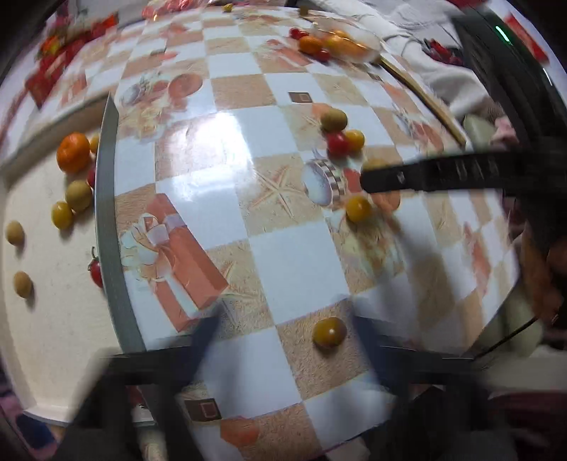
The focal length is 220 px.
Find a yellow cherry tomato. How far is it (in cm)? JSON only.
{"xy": [359, 209], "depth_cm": 16.7}
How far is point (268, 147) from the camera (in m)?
0.181
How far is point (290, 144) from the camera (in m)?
0.187
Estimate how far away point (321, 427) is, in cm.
13.2
